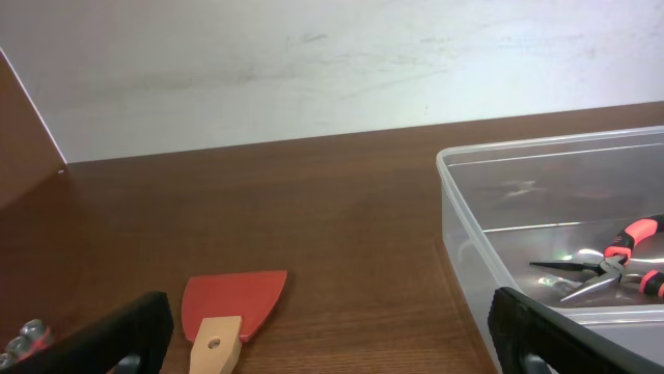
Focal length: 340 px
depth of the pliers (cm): 28.0
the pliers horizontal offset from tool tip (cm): right by 23.3
